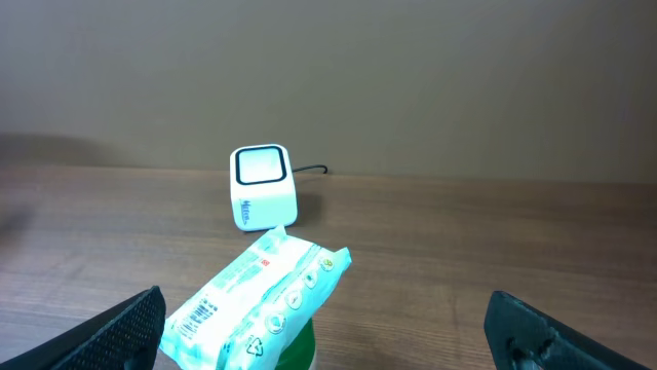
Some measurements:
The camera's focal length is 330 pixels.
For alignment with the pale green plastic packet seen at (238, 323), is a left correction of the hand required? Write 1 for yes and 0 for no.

1

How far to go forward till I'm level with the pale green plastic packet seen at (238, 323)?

64 millimetres

